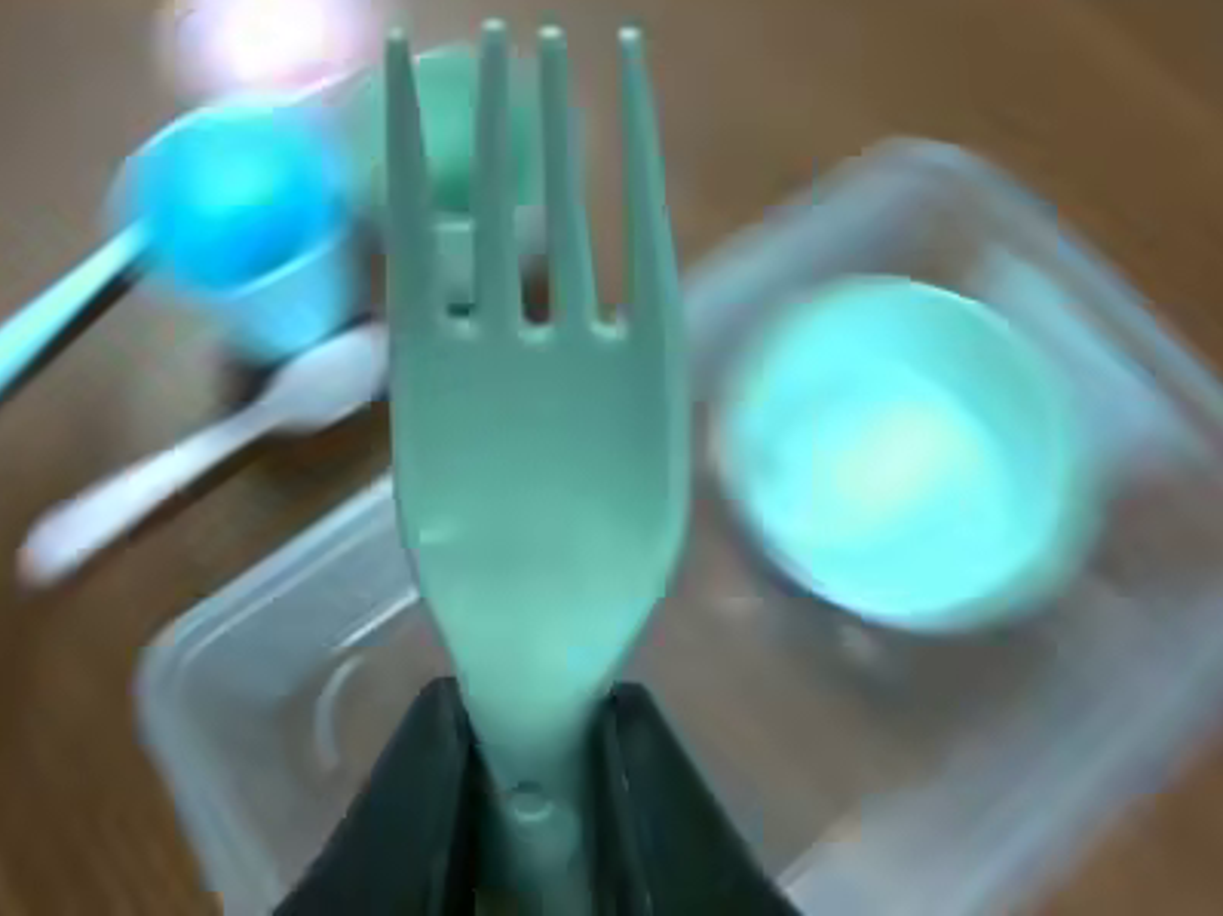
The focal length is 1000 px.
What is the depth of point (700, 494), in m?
0.392
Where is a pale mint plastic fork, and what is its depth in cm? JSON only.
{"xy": [556, 592], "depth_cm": 8.5}
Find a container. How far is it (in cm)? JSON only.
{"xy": [924, 761], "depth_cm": 35.7}
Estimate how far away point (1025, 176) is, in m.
0.457
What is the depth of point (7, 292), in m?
0.415
